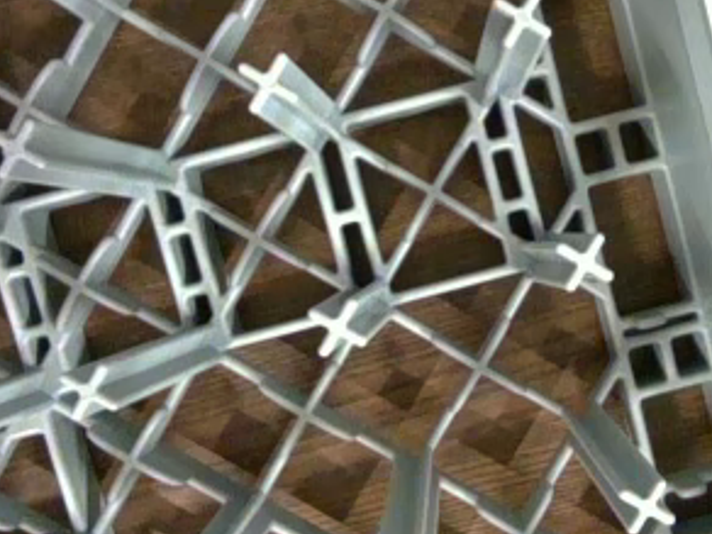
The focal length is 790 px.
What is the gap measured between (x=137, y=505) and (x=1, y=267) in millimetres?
86

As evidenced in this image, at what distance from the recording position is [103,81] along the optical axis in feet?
0.873

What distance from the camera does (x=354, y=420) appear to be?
255 millimetres

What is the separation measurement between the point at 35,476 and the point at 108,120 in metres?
0.116

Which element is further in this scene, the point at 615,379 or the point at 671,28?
the point at 615,379

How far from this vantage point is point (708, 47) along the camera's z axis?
0.184 meters

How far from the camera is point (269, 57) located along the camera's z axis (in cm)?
25.8

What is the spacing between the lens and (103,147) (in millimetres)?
206

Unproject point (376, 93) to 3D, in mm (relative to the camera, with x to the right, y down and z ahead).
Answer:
(7, -53, 249)

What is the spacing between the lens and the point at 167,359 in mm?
232

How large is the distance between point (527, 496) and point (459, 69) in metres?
0.138

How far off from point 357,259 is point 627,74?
0.103 m

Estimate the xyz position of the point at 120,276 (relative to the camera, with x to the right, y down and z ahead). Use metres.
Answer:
(-0.072, 0.003, 0.262)

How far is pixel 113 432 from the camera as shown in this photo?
250mm

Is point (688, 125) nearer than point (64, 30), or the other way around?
point (688, 125)

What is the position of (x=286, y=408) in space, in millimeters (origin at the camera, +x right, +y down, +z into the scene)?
(-21, 46, 262)

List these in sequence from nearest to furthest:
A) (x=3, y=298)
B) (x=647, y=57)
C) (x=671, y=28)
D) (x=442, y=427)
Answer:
(x=671, y=28) < (x=647, y=57) < (x=442, y=427) < (x=3, y=298)

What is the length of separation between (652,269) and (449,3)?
0.347ft

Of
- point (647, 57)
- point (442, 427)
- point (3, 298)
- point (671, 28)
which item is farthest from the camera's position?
point (3, 298)

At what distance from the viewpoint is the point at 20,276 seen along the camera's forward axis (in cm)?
25.6

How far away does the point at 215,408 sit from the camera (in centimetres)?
26.6

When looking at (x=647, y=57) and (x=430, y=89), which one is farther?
(x=430, y=89)
